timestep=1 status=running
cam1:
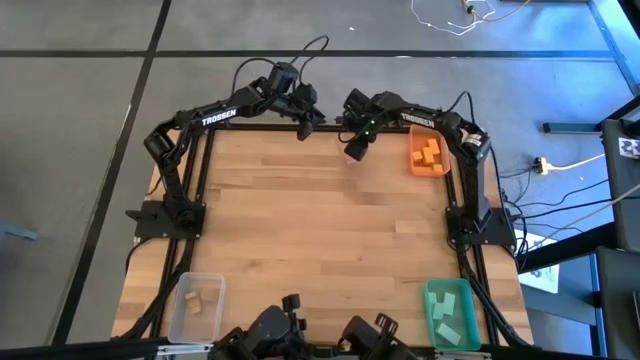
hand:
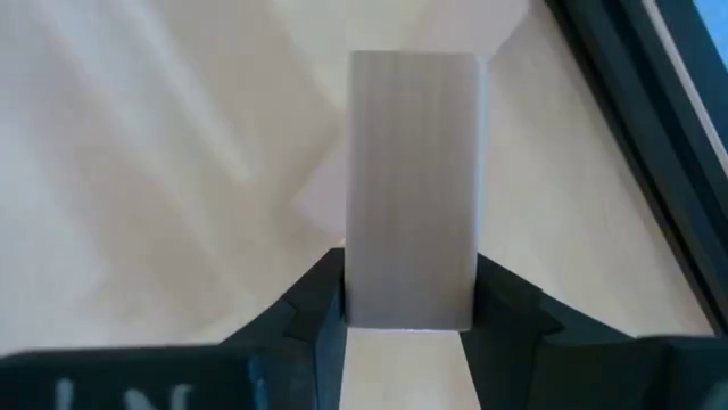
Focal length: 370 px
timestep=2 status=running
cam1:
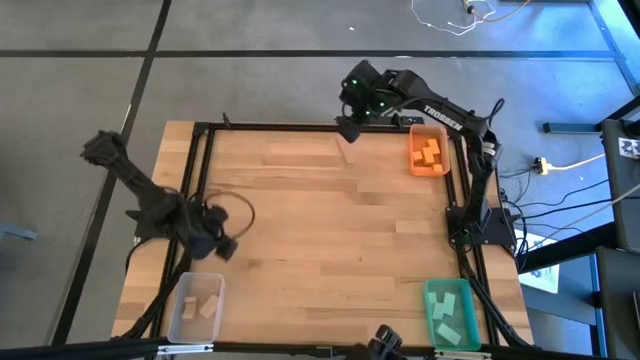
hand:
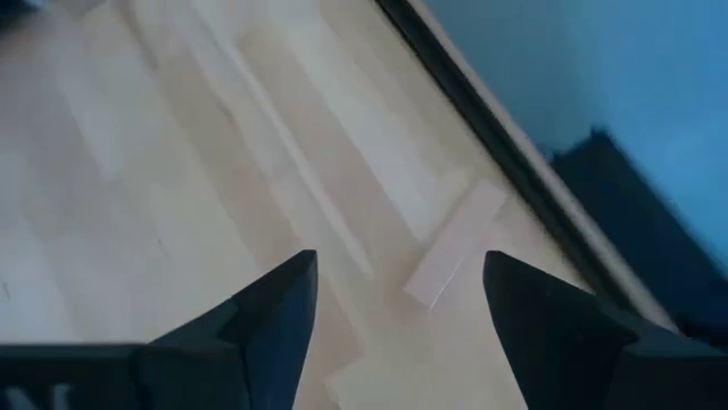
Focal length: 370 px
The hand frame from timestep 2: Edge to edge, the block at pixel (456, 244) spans 1.4 inches.
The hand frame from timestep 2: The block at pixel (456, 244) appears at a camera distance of 13.6 inches.
